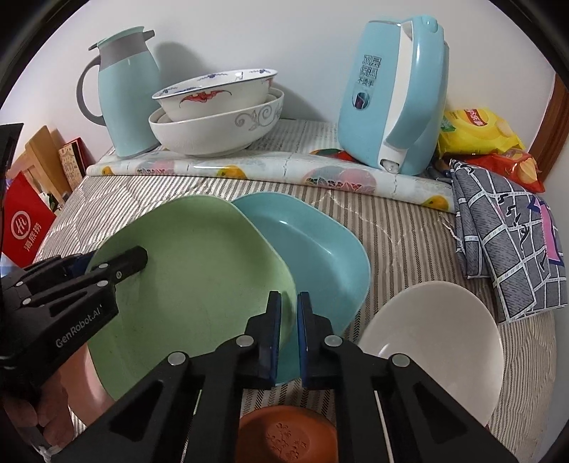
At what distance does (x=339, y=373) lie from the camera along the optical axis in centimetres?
6.4

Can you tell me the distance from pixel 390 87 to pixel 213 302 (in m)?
0.26

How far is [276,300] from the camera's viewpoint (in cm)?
10.9

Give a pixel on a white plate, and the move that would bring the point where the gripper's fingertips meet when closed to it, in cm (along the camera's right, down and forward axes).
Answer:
[437, 342], offset (11.6, 4.2, 0.1)

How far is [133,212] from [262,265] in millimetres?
211

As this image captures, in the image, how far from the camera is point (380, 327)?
10.5cm

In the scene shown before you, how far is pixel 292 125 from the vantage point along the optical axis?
33.4 cm

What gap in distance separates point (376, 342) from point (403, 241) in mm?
133

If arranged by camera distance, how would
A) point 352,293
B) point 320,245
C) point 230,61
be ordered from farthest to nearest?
point 230,61, point 320,245, point 352,293

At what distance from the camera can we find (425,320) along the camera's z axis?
0.408 ft

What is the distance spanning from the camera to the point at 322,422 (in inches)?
3.81

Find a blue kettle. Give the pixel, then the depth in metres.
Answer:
[395,95], 0.171 metres

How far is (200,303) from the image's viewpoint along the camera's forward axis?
0.14 metres

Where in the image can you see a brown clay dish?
[284,437]

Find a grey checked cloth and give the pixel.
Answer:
(511, 242)

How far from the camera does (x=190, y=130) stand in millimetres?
198

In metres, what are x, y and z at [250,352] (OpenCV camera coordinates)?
(-0.015, 0.041, 0.074)

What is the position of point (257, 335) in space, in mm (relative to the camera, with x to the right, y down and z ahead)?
(-13, 38, 85)

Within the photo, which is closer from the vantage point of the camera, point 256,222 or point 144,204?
point 256,222

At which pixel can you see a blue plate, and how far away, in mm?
(313, 256), 183 mm

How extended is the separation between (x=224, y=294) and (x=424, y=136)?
0.27 metres

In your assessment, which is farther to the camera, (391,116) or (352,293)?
(391,116)

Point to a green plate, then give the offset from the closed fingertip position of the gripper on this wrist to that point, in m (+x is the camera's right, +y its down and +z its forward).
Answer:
[198,284], offset (-0.067, -0.006, 0.019)
